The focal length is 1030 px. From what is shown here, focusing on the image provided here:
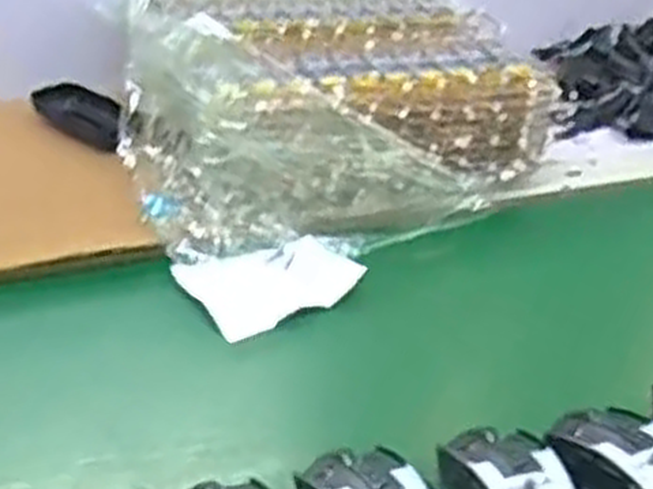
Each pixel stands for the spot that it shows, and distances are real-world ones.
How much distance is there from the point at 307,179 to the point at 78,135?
0.791 feet

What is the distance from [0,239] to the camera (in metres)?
0.823

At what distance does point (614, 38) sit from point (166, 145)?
57.2cm

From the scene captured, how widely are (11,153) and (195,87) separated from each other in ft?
0.704

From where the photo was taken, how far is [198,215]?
81.3 centimetres

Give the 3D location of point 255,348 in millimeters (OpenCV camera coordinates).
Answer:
(-50, 73, 725)

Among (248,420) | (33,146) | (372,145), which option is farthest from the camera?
(33,146)

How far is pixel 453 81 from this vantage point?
0.847 meters

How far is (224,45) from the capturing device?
2.417 feet

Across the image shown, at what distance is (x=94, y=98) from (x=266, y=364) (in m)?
0.357

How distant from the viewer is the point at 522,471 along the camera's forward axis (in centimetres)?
56.0

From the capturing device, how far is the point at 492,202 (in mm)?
900

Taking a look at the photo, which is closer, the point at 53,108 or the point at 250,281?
the point at 250,281

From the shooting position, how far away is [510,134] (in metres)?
0.882

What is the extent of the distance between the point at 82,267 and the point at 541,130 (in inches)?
15.90

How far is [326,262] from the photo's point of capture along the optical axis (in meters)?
0.791

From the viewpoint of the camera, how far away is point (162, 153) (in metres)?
0.829

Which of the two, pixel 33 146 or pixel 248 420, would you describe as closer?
pixel 248 420

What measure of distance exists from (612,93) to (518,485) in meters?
0.644

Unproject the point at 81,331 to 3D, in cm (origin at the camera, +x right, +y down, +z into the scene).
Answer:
(-17.2, 6.1, 72.2)

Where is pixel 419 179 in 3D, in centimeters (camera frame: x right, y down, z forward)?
(7.7, -5.4, 86.4)

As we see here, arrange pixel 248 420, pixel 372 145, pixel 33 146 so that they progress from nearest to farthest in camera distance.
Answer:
1. pixel 248 420
2. pixel 372 145
3. pixel 33 146

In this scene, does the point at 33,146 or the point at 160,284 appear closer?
the point at 160,284
